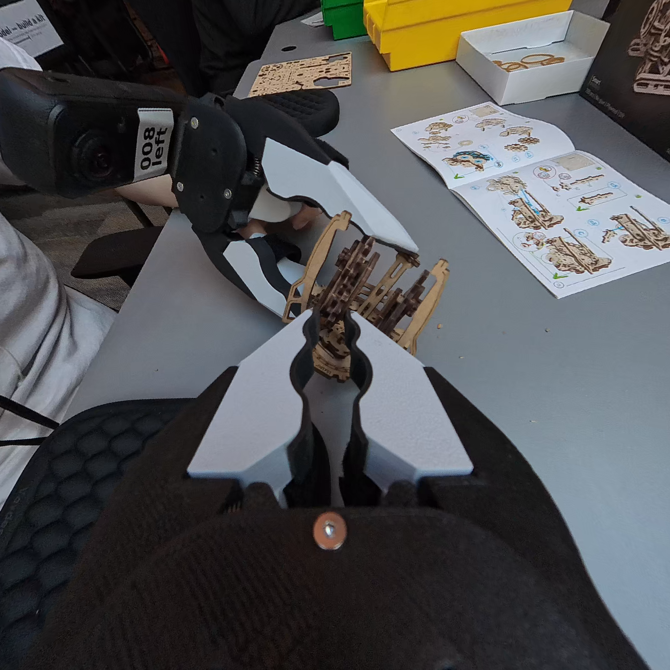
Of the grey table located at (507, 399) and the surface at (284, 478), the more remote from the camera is the grey table located at (507, 399).
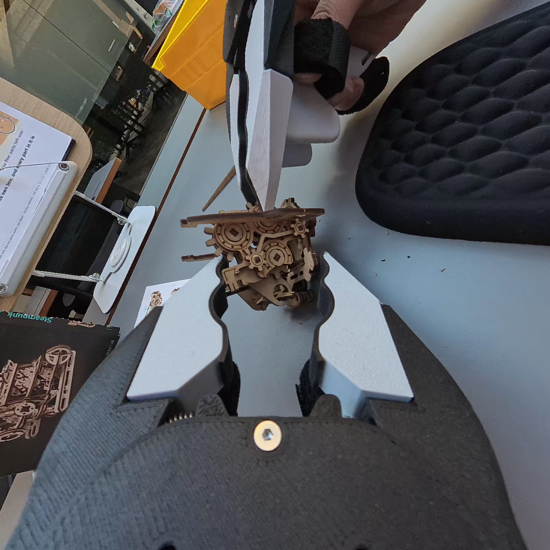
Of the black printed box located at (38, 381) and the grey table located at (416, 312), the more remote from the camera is the black printed box.
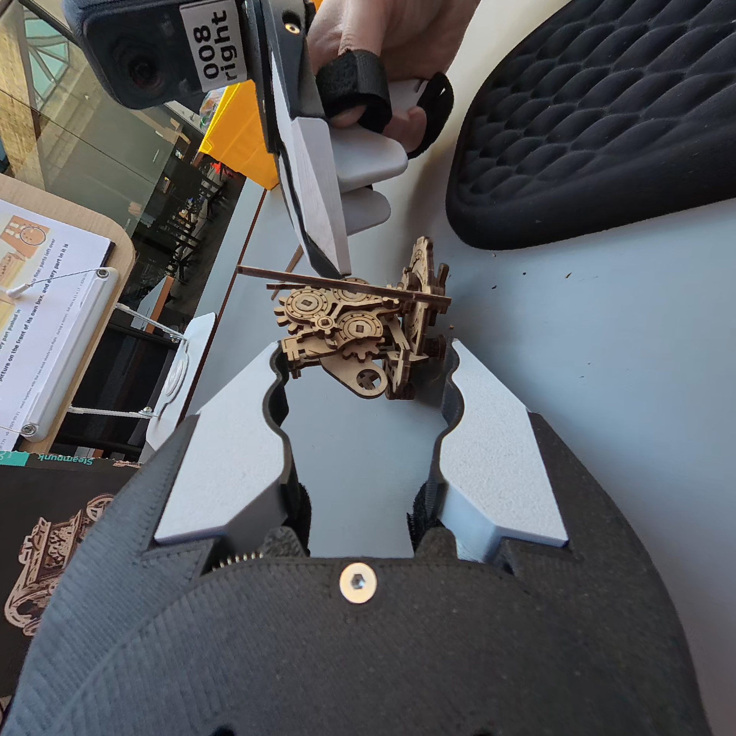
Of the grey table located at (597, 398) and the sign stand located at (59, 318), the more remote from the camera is the sign stand.
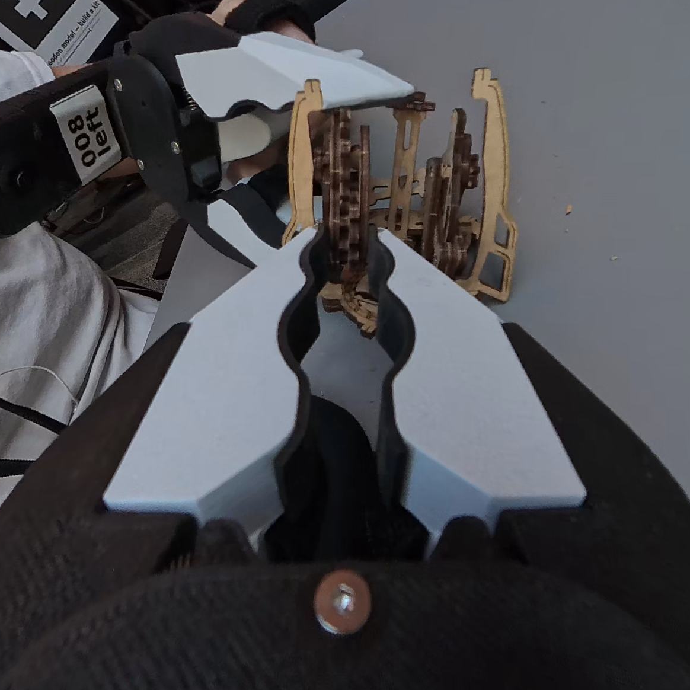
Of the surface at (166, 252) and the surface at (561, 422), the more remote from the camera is the surface at (166, 252).
